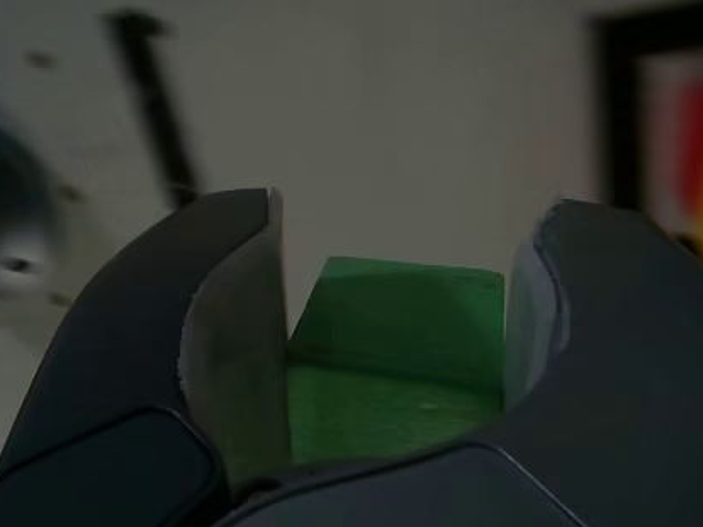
For this image, is the point at column 452, row 228 less than 54 cm away from the camera?
Yes

please estimate depth for the point at column 579, row 177
(in cm)
27.1 cm

quick q: the point at column 158, row 495 farther from cam than the point at column 683, row 62?
No

From this vantage point, how far off is the point at column 33, row 160? (in cm)
32.0 cm

Is the point at column 38, row 337 farther from the camera than the point at column 65, row 51, or is it the other way around?
The point at column 38, row 337

